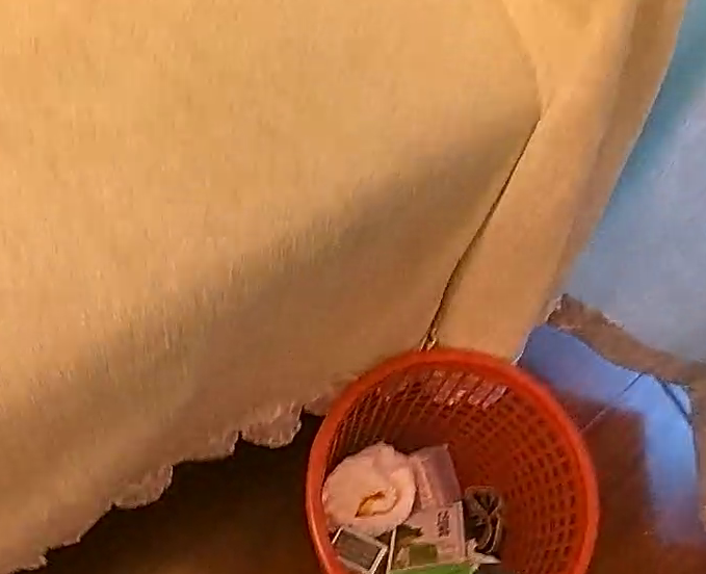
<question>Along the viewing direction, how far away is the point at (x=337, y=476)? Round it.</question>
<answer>58 centimetres</answer>
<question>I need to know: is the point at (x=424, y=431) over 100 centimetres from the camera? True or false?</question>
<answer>false</answer>
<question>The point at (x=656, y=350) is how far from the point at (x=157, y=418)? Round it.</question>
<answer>50 centimetres</answer>
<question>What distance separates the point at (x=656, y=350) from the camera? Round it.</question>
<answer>70 centimetres</answer>
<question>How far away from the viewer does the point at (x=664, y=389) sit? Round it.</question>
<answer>80 centimetres</answer>
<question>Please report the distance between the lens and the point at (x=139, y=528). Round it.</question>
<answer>63 centimetres</answer>
